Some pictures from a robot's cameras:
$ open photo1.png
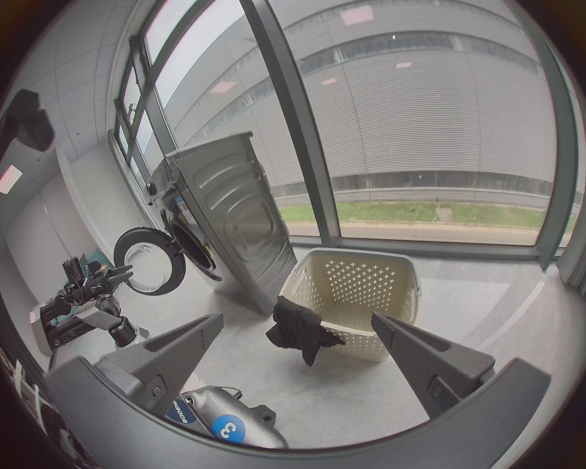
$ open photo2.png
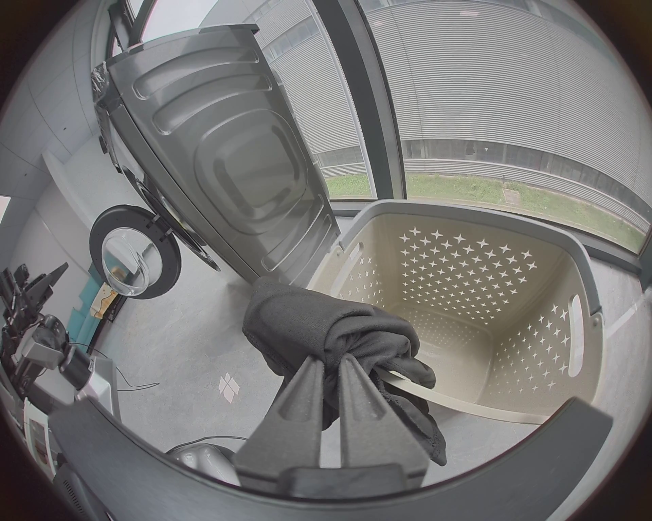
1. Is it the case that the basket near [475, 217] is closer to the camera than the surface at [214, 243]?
Yes.
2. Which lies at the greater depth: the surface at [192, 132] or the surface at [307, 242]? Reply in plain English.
Of the surface at [192, 132] and the surface at [307, 242], the one sitting further away is the surface at [307, 242].
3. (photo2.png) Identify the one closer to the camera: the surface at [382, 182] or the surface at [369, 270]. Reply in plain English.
In the comparison between the surface at [382, 182] and the surface at [369, 270], the closer to the camera is the surface at [369, 270].
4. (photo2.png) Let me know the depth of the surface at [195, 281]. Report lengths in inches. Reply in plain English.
The surface at [195, 281] appears at a camera distance of 42.3 inches.
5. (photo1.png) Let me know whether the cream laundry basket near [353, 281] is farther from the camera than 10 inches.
Yes.
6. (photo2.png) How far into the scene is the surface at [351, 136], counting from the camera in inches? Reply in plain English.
The depth at the surface at [351, 136] is 23.8 inches.
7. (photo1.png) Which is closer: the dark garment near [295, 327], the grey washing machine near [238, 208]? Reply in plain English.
Of the two, the dark garment near [295, 327] and the grey washing machine near [238, 208], the one nearest the camera is the dark garment.
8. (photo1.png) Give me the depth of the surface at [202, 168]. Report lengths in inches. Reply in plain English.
The depth of the surface at [202, 168] is 18.2 inches.
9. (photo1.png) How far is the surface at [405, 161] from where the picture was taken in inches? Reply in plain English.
As far as I can tell, the surface at [405, 161] is 23.2 inches from the camera.
